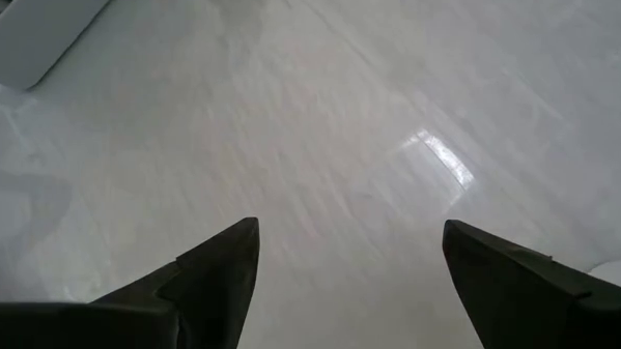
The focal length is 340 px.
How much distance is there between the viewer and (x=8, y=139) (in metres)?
0.337

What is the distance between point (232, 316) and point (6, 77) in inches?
14.39

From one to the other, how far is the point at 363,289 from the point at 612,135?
0.172m

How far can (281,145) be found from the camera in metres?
0.248

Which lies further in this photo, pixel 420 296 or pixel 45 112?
pixel 45 112

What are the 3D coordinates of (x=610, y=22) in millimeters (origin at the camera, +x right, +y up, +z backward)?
(186, 95, -200)

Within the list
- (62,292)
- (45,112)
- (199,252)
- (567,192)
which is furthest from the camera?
(45,112)

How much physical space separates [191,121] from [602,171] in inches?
11.15

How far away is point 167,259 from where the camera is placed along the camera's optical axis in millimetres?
256

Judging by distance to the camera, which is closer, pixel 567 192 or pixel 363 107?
pixel 567 192

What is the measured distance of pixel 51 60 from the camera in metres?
0.328

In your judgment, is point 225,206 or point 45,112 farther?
point 45,112

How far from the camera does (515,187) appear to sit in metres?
0.196

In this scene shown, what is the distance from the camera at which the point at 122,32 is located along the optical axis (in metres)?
0.323

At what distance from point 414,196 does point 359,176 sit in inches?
1.50

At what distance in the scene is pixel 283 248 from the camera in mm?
231

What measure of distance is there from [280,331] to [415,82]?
0.190 metres

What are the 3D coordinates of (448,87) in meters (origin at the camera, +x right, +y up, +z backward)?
(0.092, 0.058, -0.221)

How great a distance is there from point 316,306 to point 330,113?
0.132 metres

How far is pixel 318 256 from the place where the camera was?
22.2 cm

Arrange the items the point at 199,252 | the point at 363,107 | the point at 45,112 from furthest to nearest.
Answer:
the point at 45,112 > the point at 363,107 > the point at 199,252

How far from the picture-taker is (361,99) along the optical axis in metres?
0.238

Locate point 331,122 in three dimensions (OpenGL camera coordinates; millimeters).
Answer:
(15, 37, -241)
